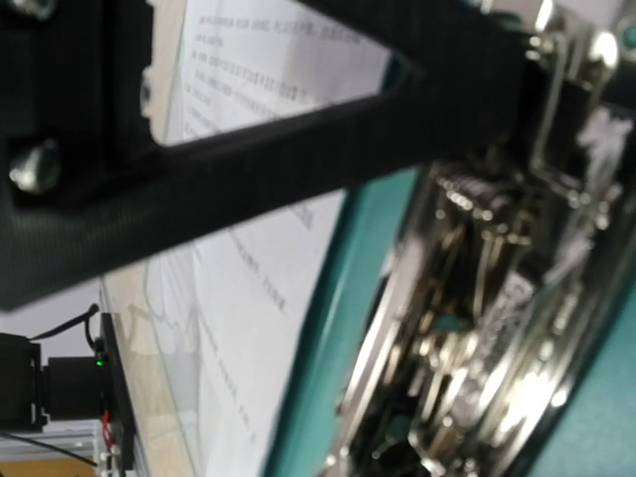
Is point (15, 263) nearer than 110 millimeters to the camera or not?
Yes

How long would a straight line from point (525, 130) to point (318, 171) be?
29 millimeters

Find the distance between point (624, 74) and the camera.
About 54 millimeters.

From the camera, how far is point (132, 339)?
396 millimeters.

